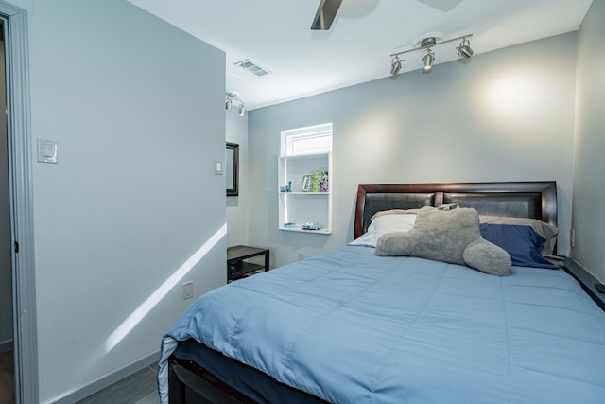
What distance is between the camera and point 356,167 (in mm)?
3148

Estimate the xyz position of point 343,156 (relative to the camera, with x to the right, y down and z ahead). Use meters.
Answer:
(0.47, -0.52, 3.23)

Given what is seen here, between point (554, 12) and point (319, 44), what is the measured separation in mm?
1623

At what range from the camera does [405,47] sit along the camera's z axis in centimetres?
238

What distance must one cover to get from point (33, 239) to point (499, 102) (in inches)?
133

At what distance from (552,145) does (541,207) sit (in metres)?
0.50

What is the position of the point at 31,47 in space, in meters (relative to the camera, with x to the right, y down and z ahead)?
(-1.41, -0.80, 1.47)

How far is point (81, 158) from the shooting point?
1.66 m

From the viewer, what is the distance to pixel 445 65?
262 centimetres

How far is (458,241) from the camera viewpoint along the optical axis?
5.79 ft

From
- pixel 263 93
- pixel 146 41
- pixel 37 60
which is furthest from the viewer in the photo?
pixel 263 93

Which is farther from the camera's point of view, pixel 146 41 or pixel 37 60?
pixel 146 41

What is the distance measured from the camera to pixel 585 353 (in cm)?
75

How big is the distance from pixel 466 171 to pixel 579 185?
745 millimetres

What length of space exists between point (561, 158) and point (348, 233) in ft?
6.32

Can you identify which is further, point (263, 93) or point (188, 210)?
point (263, 93)

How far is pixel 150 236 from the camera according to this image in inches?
79.6

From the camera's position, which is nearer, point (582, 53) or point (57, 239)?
point (57, 239)

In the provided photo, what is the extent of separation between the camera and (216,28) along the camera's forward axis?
2.13 m

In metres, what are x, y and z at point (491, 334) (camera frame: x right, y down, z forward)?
(0.58, 0.40, 0.86)

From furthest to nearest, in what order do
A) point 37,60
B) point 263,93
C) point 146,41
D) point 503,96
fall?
point 263,93
point 503,96
point 146,41
point 37,60

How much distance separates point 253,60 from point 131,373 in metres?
2.66

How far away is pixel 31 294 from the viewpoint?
1.47 meters
